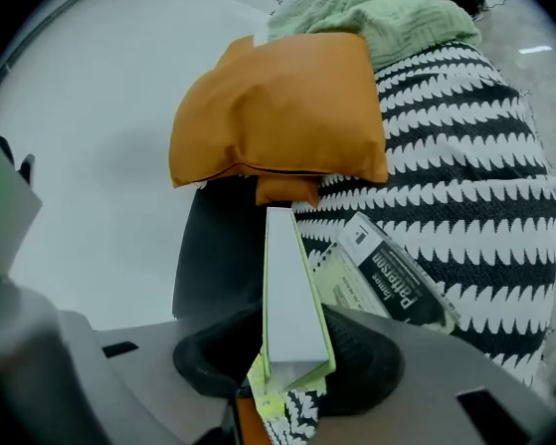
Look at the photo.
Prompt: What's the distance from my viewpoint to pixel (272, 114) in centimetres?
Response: about 21.8 cm

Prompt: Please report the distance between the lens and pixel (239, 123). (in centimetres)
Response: about 24.4 cm

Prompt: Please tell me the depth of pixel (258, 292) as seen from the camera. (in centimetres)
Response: about 43.7 cm

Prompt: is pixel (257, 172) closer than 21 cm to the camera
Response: no

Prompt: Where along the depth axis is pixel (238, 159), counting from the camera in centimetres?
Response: about 30.4 cm

